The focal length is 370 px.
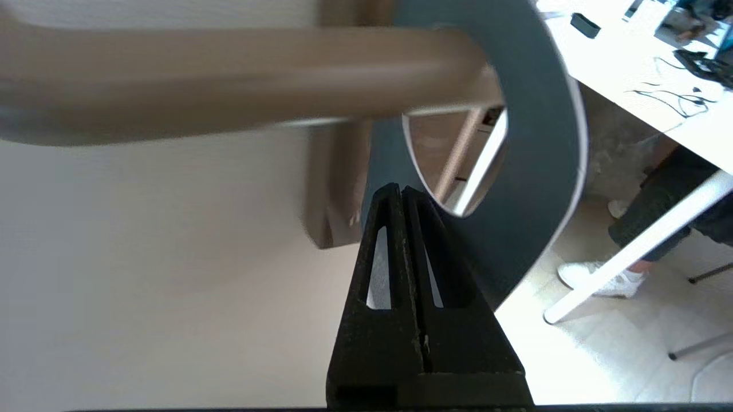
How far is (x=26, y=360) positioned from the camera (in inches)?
9.70

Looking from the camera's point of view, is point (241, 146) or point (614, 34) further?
point (614, 34)

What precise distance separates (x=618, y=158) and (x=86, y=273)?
1729mm

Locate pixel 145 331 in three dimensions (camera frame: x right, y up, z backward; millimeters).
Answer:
(-163, -86, -274)

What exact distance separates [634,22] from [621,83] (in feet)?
0.932

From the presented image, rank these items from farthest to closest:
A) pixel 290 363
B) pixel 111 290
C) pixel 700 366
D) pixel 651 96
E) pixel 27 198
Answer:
pixel 700 366
pixel 651 96
pixel 290 363
pixel 111 290
pixel 27 198

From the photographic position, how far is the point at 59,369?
26.7 cm

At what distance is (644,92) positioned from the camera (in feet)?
2.583

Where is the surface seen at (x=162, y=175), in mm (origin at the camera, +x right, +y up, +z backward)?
(-97, 18, -178)

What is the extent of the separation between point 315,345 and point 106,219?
0.296 m

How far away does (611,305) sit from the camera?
133.7 centimetres

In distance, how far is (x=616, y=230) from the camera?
119.6cm

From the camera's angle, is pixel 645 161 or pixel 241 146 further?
pixel 645 161

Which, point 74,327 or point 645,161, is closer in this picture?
point 74,327

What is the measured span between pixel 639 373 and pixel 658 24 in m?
1.031

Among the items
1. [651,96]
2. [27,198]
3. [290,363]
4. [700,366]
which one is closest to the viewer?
[27,198]

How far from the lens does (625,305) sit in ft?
4.409

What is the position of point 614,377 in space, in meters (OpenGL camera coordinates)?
(0.777, -0.515, -1.172)

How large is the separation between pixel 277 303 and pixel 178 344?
0.086m

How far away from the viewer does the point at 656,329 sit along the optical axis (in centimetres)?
131.0

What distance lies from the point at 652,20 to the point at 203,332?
118.9 centimetres

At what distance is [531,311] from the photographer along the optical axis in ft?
4.162

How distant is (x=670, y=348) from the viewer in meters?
1.271
